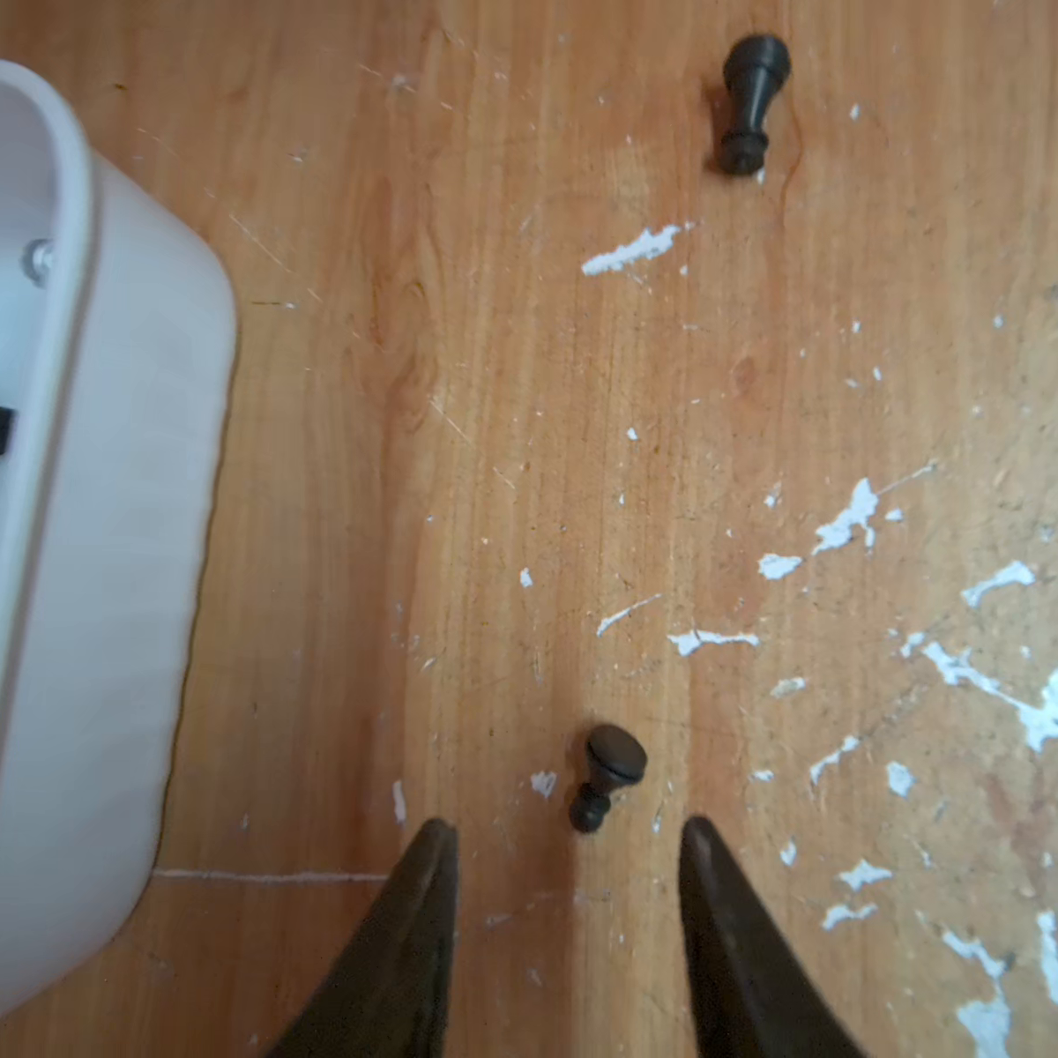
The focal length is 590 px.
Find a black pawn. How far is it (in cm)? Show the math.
Pixel: (615, 755)
Edge pixels: (598, 828), (622, 729)
Span in pixels = sqrt((622 - 598)^2 + (828 - 729)^2) = 102 px
True span ≈ 2.4 cm
Distance = focal length * true span / span in pixels = 590 * 2.4 / 102 = 13.9 cm
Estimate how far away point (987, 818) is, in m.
0.128
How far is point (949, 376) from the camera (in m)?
0.143
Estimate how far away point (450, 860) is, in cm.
9.4
